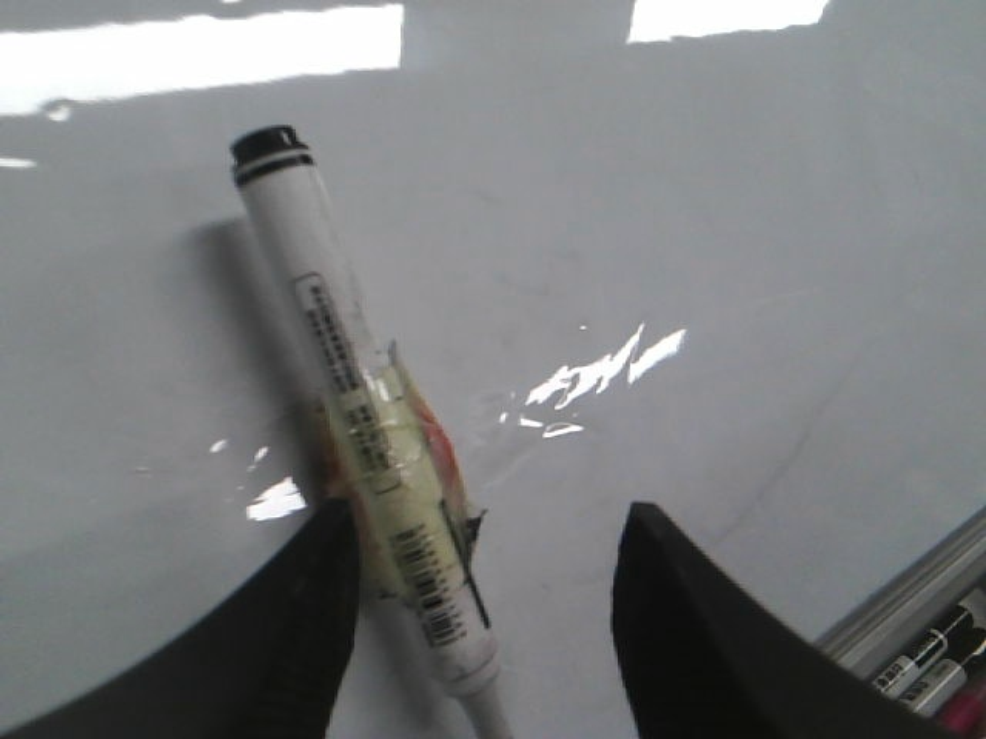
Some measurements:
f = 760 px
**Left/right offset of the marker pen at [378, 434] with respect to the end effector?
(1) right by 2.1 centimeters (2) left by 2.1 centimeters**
(2)

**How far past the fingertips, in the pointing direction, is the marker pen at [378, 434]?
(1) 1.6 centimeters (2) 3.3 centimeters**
(2)

